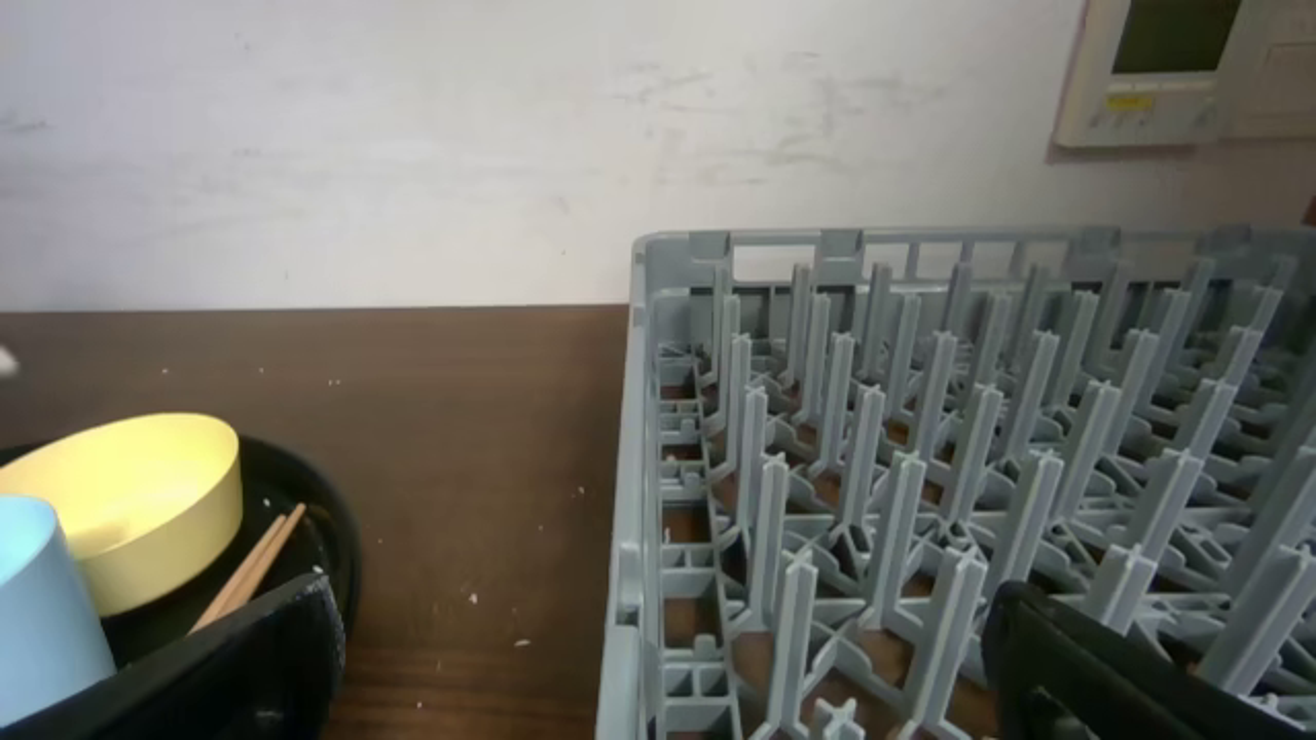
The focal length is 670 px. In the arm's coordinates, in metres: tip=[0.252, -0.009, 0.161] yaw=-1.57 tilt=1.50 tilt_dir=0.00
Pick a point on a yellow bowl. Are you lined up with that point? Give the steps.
Yellow bowl: at (124, 504)
Where the gripper would land if lowered vertically: below the image
Gap right in the image: about -0.297 m
Gap up in the image: about 0.217 m
Image right, in the arm's axes = (cos(yaw), sin(yaw)) = (cos(-1.57), sin(-1.57)) = (0.001, -1.000)
Image up, in the arm's axes = (-sin(yaw), cos(yaw)) = (1.000, 0.001)
Move = gap right * image right + gap up * image up = -0.297 * (0.001, -1.000) + 0.217 * (1.000, 0.001) = (0.217, 0.297) m
Target = tip + move = (0.252, -0.009) + (0.217, 0.297) = (0.469, 0.288) m
Length of the move = sqrt(0.217^2 + 0.297^2) = 0.368 m
Lined up (within 0.02 m)? 0.368 >= 0.02, so no
